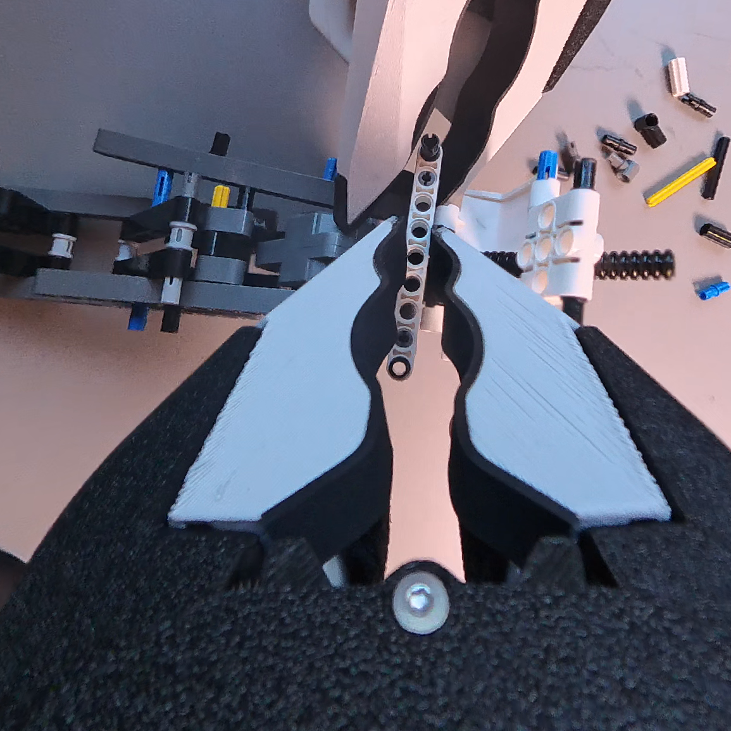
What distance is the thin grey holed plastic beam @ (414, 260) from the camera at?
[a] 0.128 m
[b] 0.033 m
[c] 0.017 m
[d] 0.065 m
a
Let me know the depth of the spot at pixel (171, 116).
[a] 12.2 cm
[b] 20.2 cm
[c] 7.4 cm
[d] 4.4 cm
b
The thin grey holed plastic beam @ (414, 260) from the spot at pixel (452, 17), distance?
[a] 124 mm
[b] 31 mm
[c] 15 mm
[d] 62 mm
d
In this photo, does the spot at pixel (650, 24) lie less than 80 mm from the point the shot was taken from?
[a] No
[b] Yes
a
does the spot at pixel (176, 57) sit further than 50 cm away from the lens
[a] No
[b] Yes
a
